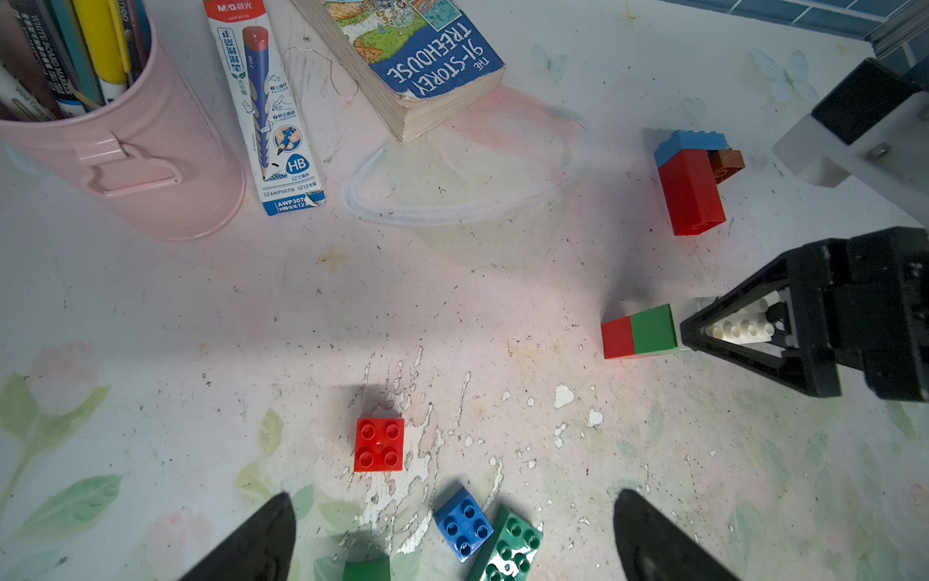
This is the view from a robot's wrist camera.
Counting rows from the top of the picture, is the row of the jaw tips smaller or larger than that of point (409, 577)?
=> The row number is smaller for the jaw tips.
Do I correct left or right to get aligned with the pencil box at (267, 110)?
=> For the pencil box at (267, 110), it's left.
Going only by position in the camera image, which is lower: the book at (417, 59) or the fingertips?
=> In the camera image, the fingertips appear lower than the book at (417, 59).
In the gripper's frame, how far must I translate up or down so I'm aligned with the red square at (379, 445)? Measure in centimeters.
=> Go 8.5cm down.
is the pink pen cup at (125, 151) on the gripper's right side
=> no
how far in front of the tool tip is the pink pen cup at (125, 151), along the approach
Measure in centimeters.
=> The pink pen cup at (125, 151): 12.1cm.
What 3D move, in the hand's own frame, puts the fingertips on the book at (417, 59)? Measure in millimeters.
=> You'd move 33mm left, 144mm up and 295mm forward.
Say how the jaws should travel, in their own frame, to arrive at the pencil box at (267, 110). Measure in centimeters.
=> Shift 15.5cm left, 10.5cm up and 25.1cm forward.
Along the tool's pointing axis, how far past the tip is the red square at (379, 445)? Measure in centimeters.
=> About 9.4cm, forward only.
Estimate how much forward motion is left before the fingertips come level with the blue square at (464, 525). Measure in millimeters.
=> About 85mm.
